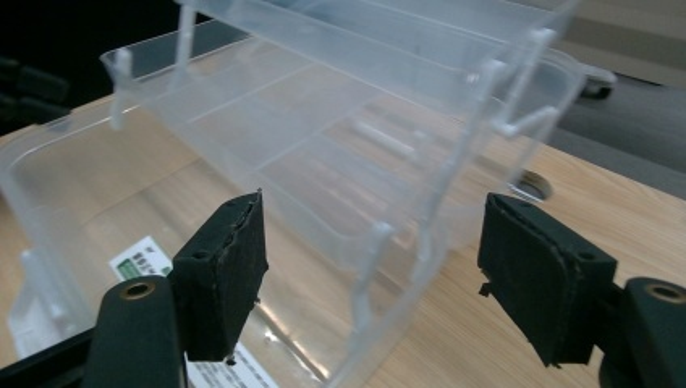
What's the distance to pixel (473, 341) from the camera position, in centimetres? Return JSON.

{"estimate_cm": 26.8}

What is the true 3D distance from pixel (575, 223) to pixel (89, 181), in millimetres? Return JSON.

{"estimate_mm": 525}

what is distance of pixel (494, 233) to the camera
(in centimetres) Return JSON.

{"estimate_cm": 9.2}

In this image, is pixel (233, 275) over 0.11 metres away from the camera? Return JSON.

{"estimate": false}

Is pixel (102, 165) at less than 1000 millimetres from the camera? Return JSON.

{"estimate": true}

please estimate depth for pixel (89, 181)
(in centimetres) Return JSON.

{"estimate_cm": 39.9}

